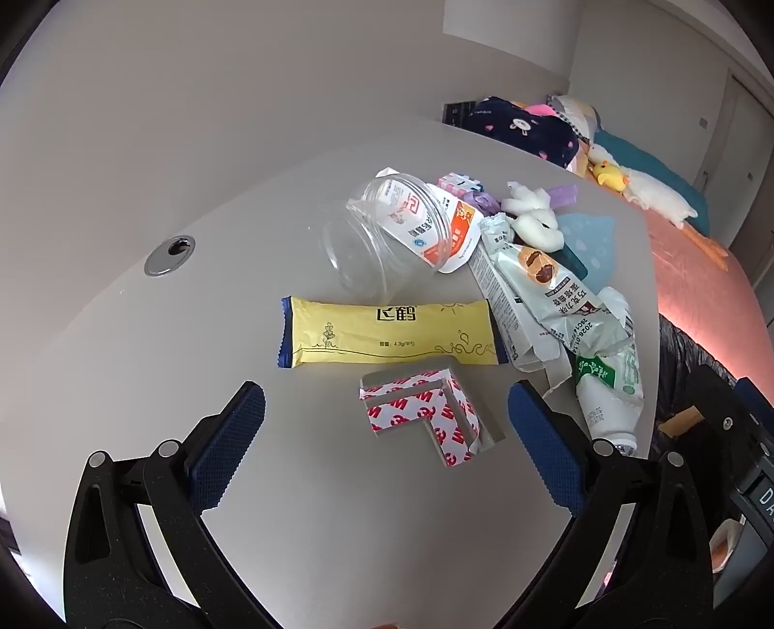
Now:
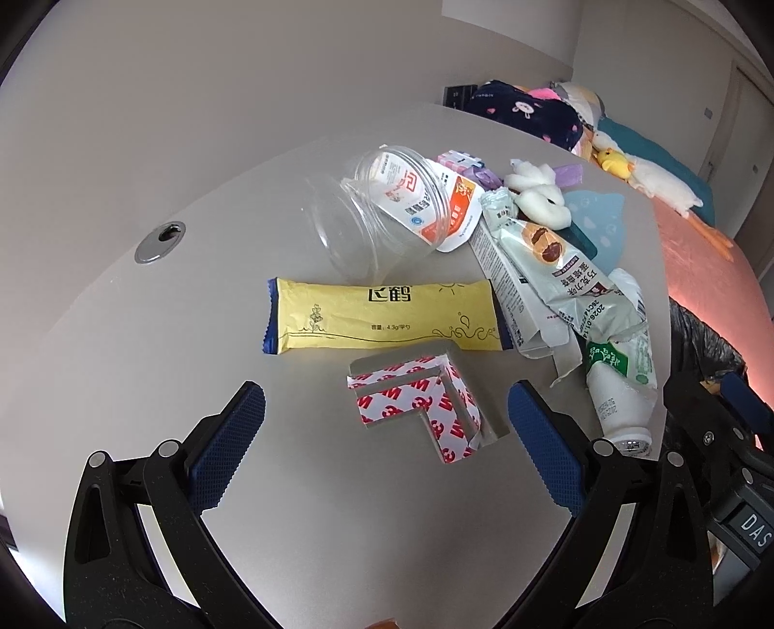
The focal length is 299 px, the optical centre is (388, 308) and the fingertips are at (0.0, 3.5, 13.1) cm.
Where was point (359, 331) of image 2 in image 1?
[368, 347]
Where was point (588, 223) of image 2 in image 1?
[580, 245]
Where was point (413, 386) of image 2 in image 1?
[418, 398]
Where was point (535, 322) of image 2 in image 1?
[528, 339]
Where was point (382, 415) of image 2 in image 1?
[391, 423]
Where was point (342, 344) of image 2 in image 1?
[353, 359]
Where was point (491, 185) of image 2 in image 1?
[490, 208]
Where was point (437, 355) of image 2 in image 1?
[440, 369]
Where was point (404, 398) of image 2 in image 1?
[410, 408]
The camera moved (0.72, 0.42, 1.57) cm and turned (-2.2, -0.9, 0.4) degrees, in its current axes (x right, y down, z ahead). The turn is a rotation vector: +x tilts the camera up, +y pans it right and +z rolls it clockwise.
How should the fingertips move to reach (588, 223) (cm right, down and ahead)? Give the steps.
Same point in image 1: (580, 245)
Lens distortion: too large to triangulate
Estimated depth ≈ 17.0 cm
Right of the camera ≈ 14.2 cm
Down from the camera ≈ -5.9 cm
From the fingertips = (right, down, depth) − fingertips = (14.2, -5.9, 17.0) − (0.0, 3.5, 13.1) = (14.2, -9.4, 3.9) cm
Between the fingers? no
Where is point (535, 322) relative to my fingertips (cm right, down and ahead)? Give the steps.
Same point in image 1: (528, 339)
Lens distortion: small
With the camera's turn undone = (528, 339) rotated by (2.2, 0.9, -0.4) degrees = (533, 327)
Disparity in y = 327 − 322 = 5 px, too small to triangulate
Estimated depth ≈ 15.8 cm
Right of the camera ≈ 8.5 cm
Down from the camera ≈ 0.9 cm
From the fingertips = (right, down, depth) − fingertips = (8.5, 0.9, 15.8) − (0.0, 3.5, 13.1) = (8.5, -2.6, 2.7) cm
Between the fingers? no
